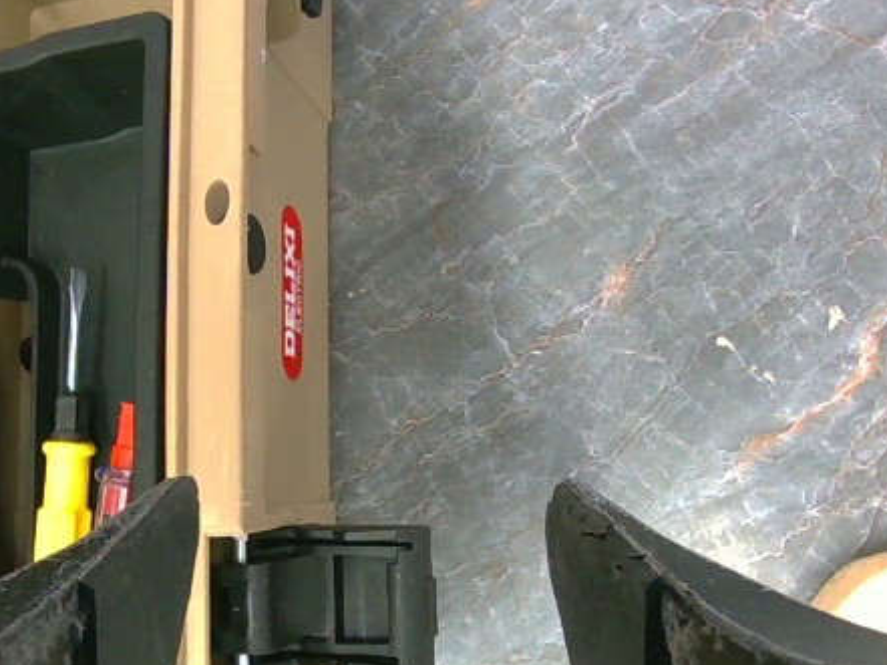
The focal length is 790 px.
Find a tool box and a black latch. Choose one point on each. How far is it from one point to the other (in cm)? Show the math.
Tool box: at (105, 105), depth ≈ 29.2 cm
Black latch: at (324, 597), depth ≈ 26.8 cm
Gap in the image plane ≈ 19.6 cm
Depth gap = 29.2 − 26.8 = 2.4 cm
Total distance = √(gap in the image plane² + depth gap²) = √(19.6² + 2.4²) = 19.7 cm
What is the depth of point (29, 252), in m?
0.326
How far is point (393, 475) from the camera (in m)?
0.404
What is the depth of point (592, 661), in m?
0.119
